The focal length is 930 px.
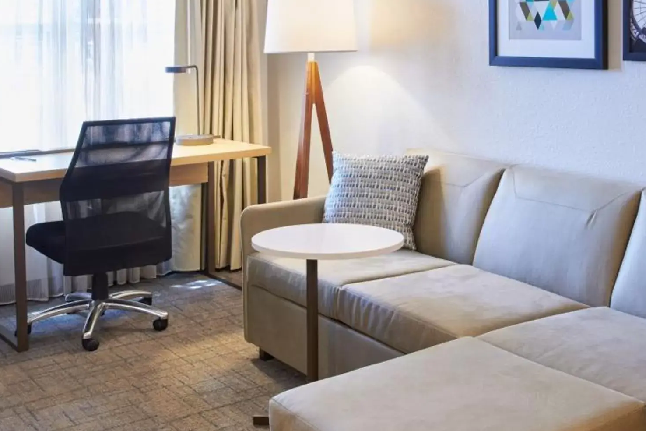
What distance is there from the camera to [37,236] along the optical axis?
4.42 m

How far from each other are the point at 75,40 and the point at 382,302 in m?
2.60

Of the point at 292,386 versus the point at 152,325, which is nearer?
the point at 292,386

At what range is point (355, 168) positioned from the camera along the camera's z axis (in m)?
4.11

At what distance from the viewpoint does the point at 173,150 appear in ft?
16.1

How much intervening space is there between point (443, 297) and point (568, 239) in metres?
0.52

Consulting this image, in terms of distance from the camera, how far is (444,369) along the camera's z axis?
2.54 m

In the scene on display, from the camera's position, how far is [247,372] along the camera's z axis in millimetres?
3909

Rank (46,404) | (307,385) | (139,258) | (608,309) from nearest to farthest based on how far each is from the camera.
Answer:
(307,385), (608,309), (46,404), (139,258)

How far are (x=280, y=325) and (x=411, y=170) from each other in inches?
34.2

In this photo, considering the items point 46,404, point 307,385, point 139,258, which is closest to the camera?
point 307,385

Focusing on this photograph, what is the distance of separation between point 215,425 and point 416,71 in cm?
205

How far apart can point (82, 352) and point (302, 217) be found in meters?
1.16

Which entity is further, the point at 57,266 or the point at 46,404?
the point at 57,266

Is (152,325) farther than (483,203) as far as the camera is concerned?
Yes

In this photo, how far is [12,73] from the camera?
486 cm

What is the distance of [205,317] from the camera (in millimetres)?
4706

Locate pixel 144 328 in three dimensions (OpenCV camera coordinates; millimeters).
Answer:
(-851, 540, 4567)

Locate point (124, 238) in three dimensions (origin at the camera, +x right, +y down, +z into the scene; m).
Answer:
(-0.91, 0.10, 4.37)

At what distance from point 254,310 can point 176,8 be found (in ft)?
6.75

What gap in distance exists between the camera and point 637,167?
346 cm

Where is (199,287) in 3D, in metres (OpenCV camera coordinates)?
(-0.68, 0.39, 5.26)

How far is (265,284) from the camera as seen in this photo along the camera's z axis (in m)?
3.92
